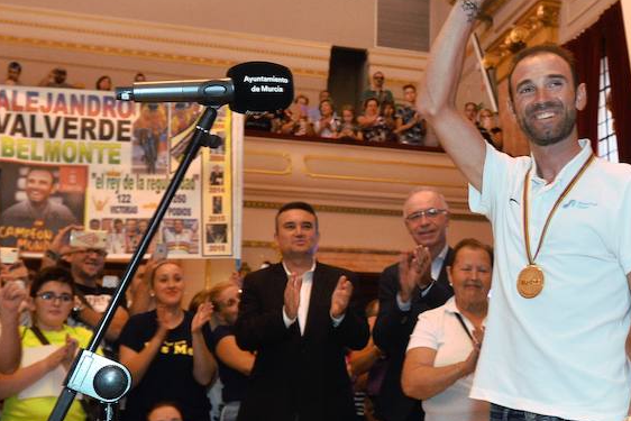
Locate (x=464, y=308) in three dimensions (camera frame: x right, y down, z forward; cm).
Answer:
(56, 37, 329)

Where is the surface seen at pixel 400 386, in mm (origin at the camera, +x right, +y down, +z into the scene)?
(356, 740, 3620)

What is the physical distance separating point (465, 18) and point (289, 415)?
1.92 metres

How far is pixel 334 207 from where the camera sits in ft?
33.4

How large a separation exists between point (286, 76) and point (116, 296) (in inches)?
26.6

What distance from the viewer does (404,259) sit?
10.8 feet

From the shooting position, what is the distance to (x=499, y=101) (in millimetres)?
11692

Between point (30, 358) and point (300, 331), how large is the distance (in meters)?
1.16

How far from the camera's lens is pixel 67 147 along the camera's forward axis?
22.8 feet

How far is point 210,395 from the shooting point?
14.2 ft

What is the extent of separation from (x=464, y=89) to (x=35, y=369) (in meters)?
9.96

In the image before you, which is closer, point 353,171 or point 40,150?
point 40,150

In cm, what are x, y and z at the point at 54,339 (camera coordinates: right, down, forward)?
(-115, 57, 377)

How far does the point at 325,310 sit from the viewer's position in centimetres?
355

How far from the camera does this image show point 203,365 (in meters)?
3.97

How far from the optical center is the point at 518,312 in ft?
5.69

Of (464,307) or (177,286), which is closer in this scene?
(464,307)

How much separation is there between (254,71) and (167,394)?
2.23m

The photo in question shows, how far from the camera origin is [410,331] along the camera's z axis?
11.8 feet

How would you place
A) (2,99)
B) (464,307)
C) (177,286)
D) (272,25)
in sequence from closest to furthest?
(464,307) → (177,286) → (2,99) → (272,25)

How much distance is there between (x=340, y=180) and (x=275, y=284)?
652cm

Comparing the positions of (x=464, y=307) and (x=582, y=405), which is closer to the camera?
(x=582, y=405)

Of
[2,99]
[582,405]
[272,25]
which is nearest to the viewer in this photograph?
[582,405]
